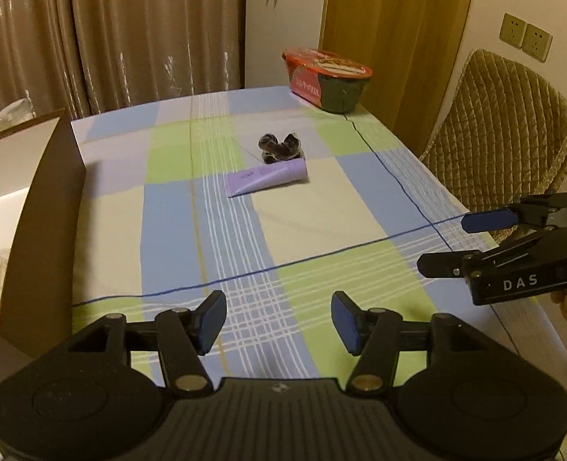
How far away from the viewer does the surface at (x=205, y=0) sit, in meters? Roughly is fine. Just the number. 1.04
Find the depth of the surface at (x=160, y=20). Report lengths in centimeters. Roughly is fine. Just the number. 105
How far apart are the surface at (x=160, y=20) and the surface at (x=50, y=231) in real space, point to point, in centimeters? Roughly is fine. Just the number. 131
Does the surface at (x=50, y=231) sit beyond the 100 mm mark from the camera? yes
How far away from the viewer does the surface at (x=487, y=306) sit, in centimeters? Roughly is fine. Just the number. 29
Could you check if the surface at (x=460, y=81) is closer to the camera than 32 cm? no
